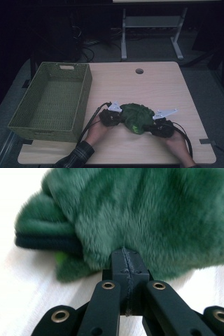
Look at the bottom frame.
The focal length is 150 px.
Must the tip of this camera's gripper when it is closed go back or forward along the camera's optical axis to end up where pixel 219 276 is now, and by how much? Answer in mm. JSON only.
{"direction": "forward", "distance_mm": 20}

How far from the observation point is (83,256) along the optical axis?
0.316 feet

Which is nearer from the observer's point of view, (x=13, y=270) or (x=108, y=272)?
(x=108, y=272)

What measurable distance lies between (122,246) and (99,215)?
0.026 meters

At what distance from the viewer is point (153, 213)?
10.1 centimetres

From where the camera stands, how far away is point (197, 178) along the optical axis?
89 millimetres

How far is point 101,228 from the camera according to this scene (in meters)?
0.103

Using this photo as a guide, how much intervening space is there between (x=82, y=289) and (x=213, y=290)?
108mm

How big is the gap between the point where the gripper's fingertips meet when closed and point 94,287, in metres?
0.030

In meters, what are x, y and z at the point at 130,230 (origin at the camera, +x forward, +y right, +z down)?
(0.106, 0.013, -0.015)

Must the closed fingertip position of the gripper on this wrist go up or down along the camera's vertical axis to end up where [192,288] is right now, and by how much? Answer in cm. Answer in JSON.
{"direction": "down", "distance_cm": 2.3}

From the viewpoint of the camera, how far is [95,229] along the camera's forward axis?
0.336 feet

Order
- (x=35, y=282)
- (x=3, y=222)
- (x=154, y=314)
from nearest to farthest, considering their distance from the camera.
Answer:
1. (x=154, y=314)
2. (x=35, y=282)
3. (x=3, y=222)

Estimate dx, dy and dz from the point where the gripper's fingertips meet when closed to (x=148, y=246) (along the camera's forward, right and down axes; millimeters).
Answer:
(-23, 13, -11)

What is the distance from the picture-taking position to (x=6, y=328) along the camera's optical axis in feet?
0.321

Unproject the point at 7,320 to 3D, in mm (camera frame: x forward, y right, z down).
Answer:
(100, -70, 46)

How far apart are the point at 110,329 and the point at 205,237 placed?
0.082m

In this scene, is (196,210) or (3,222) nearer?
(196,210)

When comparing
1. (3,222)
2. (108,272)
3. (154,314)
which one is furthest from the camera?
(3,222)

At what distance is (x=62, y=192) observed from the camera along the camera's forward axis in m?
0.100

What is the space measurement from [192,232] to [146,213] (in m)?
0.031

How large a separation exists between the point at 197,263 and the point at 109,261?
6.1 cm

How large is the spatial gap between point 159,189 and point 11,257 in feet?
0.402

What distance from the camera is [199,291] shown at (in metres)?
0.125

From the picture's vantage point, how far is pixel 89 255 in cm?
9.0

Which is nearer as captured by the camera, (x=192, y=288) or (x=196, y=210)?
(x=196, y=210)

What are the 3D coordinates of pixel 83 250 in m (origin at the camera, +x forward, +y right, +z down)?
(0.091, -0.017, -0.001)
